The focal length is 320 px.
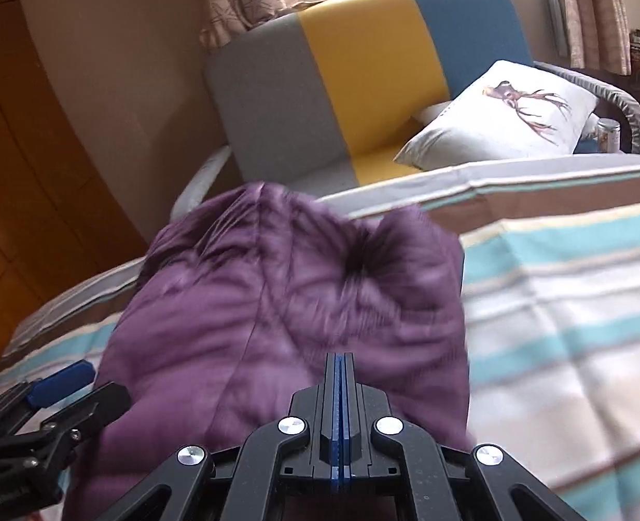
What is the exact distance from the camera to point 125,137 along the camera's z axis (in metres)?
1.327

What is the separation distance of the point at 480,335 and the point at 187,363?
0.601 ft

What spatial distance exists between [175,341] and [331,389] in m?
0.105

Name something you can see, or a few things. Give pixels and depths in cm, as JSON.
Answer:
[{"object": "white deer-print pillow", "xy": [512, 114], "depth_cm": 53.6}, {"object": "jacket", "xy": [289, 301], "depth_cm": 17.9}]

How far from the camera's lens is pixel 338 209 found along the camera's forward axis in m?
0.382

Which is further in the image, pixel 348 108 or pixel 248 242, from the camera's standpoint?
pixel 348 108

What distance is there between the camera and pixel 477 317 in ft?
0.679

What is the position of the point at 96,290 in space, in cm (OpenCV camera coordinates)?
(-42.7, 4.8, 50.5)

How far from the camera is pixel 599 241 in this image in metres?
0.205

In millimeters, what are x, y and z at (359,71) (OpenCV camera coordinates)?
(113, -584, 872)

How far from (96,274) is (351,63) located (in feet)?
4.779

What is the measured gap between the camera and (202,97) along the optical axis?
1.224 m

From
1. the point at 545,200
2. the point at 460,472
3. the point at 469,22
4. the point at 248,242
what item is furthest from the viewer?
the point at 469,22

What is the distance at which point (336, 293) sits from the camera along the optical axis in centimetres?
18.4

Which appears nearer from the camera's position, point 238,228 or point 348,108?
point 238,228

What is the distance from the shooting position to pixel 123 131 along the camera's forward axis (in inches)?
51.36

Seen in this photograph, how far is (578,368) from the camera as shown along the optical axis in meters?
0.144

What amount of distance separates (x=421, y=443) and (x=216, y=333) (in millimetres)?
125
